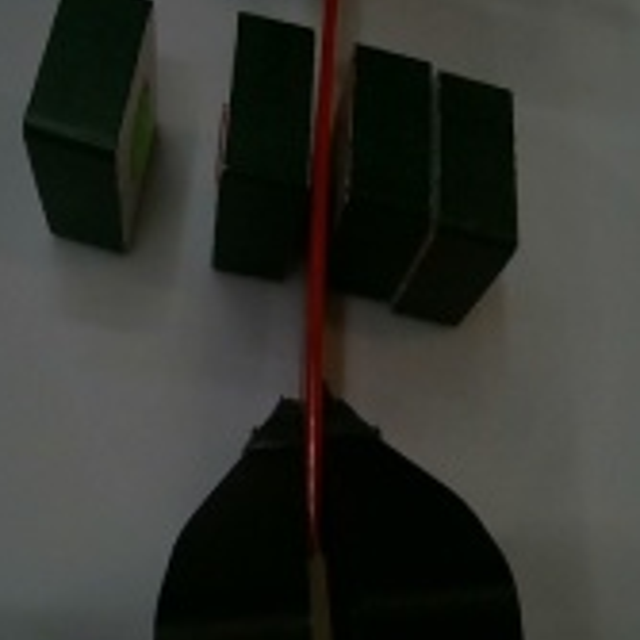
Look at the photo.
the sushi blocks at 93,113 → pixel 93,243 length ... 3 centimetres
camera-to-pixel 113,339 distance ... 13 centimetres
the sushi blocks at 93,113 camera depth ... 11 centimetres
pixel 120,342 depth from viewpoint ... 14 centimetres
